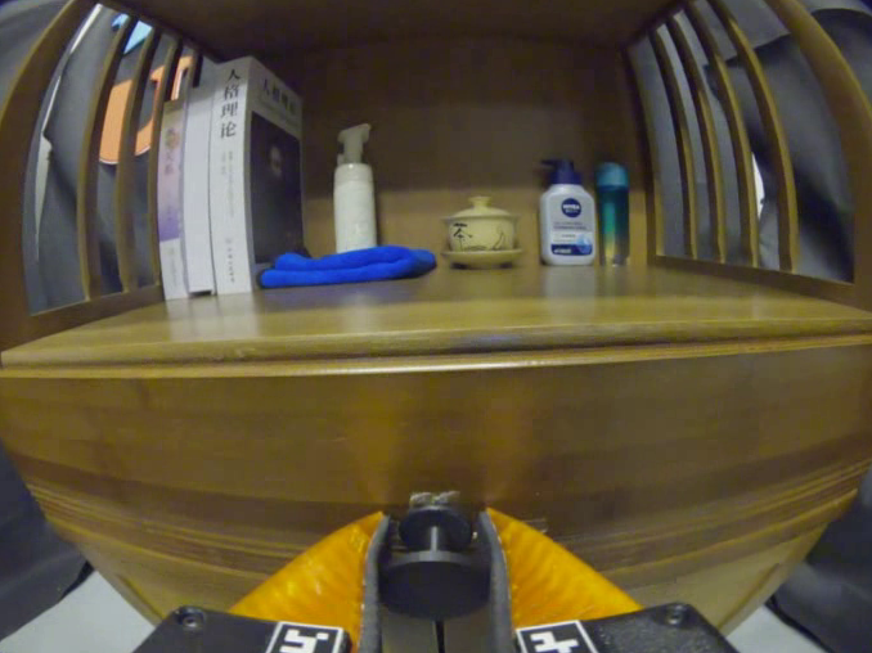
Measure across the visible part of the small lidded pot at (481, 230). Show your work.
Physical size: about 7.1 cm
Opposite edges: (446, 231), (518, 234)
Size in the image = sqrt((518 - 446)^2 + (234 - 231)^2) = 72 px
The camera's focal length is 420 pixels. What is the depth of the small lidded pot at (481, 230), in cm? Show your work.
Depth = focal length * physical size / size in the image = 420 * 7.1 / 72 = 41.4 cm
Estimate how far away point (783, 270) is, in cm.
22.7
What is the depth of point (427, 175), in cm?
43.2
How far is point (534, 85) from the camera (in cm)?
39.3
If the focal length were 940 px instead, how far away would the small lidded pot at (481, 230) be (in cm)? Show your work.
Depth = focal length * physical size / size in the image = 940 * 7.1 / 72 = 92.7 cm
